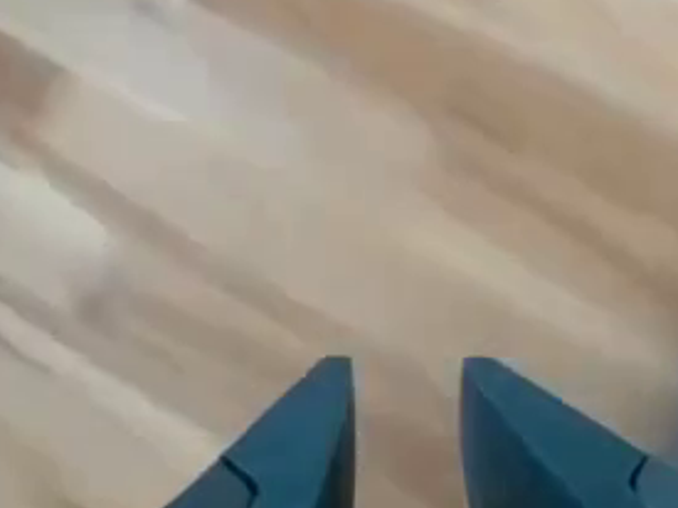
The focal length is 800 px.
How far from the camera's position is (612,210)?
269mm

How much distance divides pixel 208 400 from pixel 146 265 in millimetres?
53

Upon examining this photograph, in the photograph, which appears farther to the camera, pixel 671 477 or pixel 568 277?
pixel 568 277

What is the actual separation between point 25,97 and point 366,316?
0.500 ft

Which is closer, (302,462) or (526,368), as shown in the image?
(302,462)

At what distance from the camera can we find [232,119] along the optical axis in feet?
0.949

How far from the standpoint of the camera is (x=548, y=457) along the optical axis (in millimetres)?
74

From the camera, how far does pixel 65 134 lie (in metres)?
0.295

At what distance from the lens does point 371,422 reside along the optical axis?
265 mm

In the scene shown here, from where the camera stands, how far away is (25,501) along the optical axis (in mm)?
273

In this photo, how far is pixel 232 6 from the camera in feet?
0.975

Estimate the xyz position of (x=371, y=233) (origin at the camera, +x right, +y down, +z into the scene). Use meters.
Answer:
(0.011, -0.007, 0.277)

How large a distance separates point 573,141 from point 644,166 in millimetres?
25

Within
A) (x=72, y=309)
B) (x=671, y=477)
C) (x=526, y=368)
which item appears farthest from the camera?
(x=72, y=309)

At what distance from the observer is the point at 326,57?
0.290 m

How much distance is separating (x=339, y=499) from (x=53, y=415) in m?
0.220

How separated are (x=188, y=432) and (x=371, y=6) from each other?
0.539ft

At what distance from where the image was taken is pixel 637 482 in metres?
0.069

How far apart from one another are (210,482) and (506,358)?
0.673 feet

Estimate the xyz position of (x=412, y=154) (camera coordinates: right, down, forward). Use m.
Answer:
(0.026, -0.035, 0.280)

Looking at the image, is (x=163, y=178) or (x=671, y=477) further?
(x=163, y=178)

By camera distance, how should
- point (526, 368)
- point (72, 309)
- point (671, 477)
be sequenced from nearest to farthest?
point (671, 477), point (526, 368), point (72, 309)

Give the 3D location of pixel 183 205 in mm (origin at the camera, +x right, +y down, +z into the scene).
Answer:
(-55, -17, 286)
